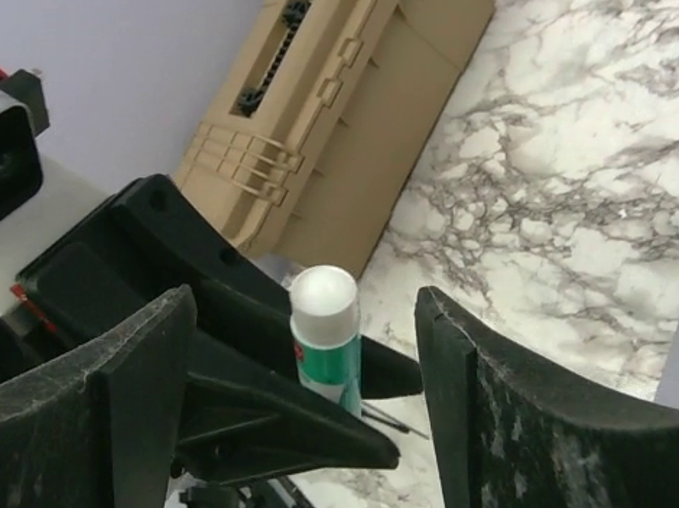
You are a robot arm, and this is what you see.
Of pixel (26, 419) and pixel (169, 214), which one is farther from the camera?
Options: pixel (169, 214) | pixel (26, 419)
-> pixel (169, 214)
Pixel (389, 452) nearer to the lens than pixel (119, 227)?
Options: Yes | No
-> Yes
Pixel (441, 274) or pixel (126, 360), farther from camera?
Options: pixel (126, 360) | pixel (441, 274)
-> pixel (441, 274)
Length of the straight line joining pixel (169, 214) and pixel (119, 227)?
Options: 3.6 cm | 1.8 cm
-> 1.8 cm
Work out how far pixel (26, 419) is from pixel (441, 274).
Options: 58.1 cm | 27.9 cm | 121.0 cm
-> 58.1 cm
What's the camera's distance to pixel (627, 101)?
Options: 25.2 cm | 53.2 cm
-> 53.2 cm
